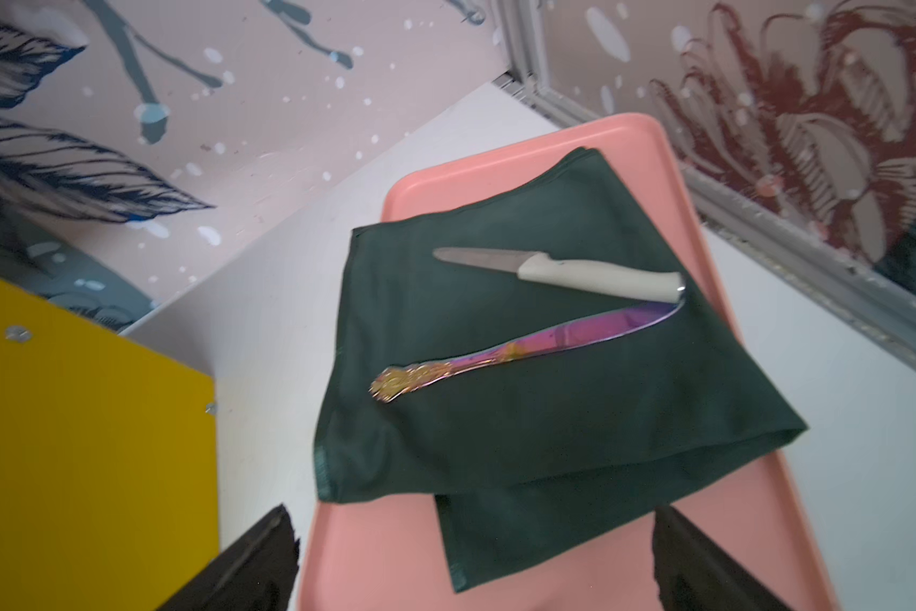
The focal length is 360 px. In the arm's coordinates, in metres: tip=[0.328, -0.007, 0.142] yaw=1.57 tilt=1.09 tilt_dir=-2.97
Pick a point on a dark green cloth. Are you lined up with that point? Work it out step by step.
Dark green cloth: pixel (510, 390)
Going straight down, the gripper lands at: (540, 553)
Error right in the image ≈ -0.010 m
Error up in the image ≈ 0.085 m
Image right, in the arm's axes = (cos(yaw), sin(yaw)) = (cos(1.57), sin(1.57)) = (0.001, 1.000)
Image up, in the arm's axes = (-sin(yaw), cos(yaw)) = (-1.000, 0.001)
Move = error right × image right + error up × image up = -0.010 × (0.001, 1.000) + 0.085 × (-1.000, 0.001) = (-0.085, -0.010) m
New position = tip + move = (0.328, -0.007) + (-0.085, -0.010) = (0.243, -0.017) m
Length of the move = √((-0.085)² + (-0.010)²) = 0.086 m
Lined up (within 0.02 m)? 0.086 ≥ 0.02, so no
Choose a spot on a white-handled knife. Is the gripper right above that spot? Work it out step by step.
White-handled knife: pixel (593, 275)
Going straight down, the gripper lands at: (540, 553)
Error right in the image ≈ 0.055 m
Error up in the image ≈ 0.153 m
Image right, in the arm's axes = (cos(yaw), sin(yaw)) = (cos(1.57), sin(1.57)) = (0.001, 1.000)
Image up, in the arm's axes = (-sin(yaw), cos(yaw)) = (-1.000, 0.001)
Move = error right × image right + error up × image up = 0.055 × (0.001, 1.000) + 0.153 × (-1.000, 0.001) = (-0.153, 0.055) m
New position = tip + move = (0.328, -0.007) + (-0.153, 0.055) = (0.175, 0.048) m
Length of the move = √((-0.153)² + 0.055²) = 0.163 m
Lined up (within 0.02 m)? 0.163 ≥ 0.02, so no
